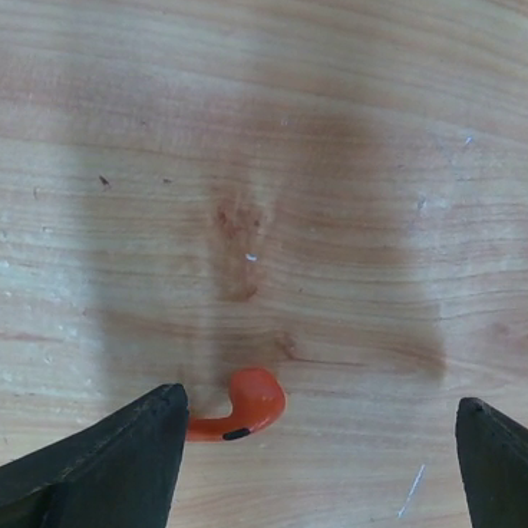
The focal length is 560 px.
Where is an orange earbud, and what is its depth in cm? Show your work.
Location: (256, 392)
Opposite edges: (214, 440), (274, 376)
Size in the image = √((274 - 214)² + (440 - 376)²) = 88 px
Real size ≈ 2.5 cm
Distance = focal length · real size / size in the image = 560 · 2.5 / 88 = 15.9 cm
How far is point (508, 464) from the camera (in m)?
0.105
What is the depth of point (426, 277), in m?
0.148
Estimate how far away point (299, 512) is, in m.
0.178
